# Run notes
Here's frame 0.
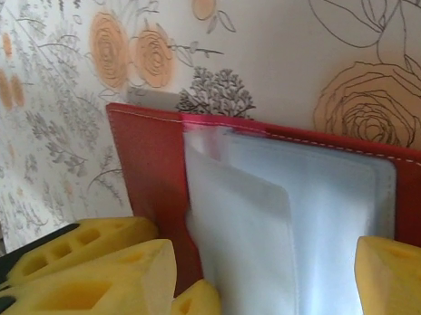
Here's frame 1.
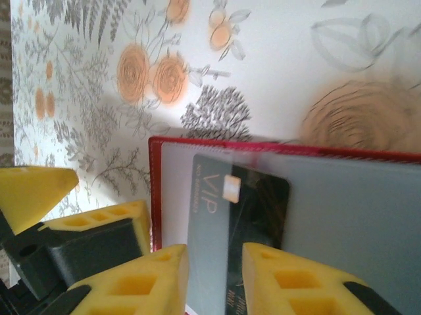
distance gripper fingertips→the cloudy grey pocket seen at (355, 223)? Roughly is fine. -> 0.05 m
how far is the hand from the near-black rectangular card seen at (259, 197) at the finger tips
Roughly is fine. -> 0.03 m
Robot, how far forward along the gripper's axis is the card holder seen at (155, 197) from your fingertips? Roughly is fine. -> 0.07 m
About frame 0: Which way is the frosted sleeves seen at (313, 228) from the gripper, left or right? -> Right
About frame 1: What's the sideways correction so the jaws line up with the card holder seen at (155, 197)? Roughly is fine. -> Left by 0.04 m
